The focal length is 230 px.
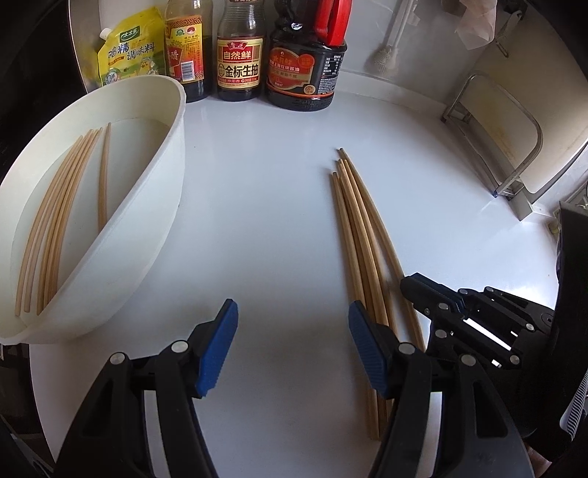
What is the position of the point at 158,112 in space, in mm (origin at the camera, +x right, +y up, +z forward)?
(-149, 148, 183)

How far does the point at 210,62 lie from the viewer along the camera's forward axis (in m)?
0.218

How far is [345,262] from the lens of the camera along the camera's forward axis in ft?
0.579

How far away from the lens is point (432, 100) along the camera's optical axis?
1.072 ft

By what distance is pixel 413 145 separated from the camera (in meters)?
0.280

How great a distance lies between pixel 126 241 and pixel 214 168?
0.132 metres

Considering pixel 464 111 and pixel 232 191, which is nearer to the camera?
pixel 232 191

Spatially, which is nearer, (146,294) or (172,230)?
(146,294)

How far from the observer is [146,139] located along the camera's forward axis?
0.180 m

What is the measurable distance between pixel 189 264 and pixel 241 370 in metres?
0.086

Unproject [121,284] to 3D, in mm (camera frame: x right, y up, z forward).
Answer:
(-101, -22, 103)

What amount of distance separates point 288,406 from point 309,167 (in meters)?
0.211

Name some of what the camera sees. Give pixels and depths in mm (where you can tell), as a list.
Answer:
- white oval basin (162,206): 121 mm
- metal rack (515,154)
- yellow seasoning pouch (126,55)

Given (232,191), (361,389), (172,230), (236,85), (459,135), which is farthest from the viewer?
(459,135)

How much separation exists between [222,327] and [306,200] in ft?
0.451

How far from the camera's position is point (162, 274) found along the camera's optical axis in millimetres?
150

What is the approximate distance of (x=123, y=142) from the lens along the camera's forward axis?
17.5 centimetres

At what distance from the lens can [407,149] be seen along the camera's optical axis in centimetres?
26.9
